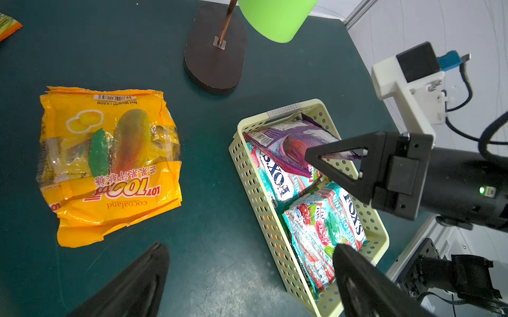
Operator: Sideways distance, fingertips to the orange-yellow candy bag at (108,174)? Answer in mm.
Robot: Left: 175mm
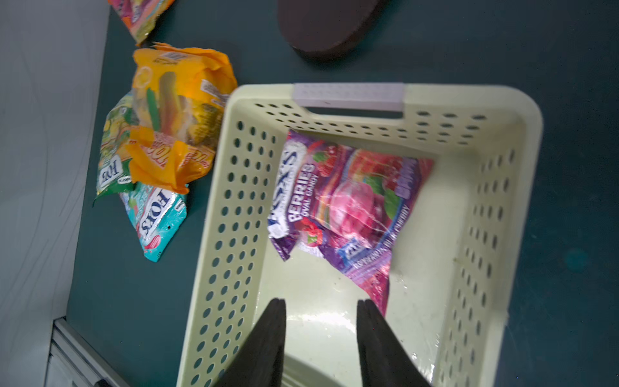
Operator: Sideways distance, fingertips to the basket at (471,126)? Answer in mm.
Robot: Right: 98mm
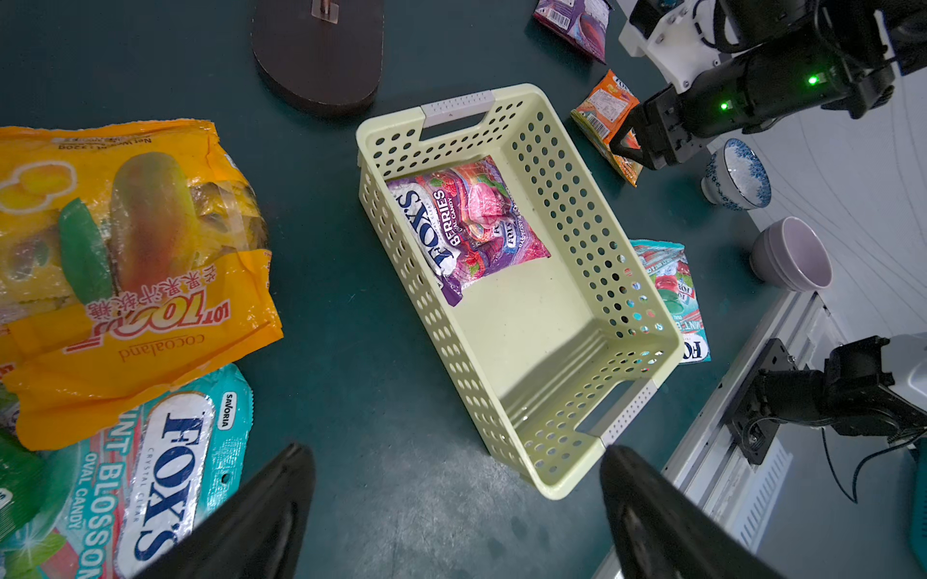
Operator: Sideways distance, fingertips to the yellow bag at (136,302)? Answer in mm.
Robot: Left: 196mm
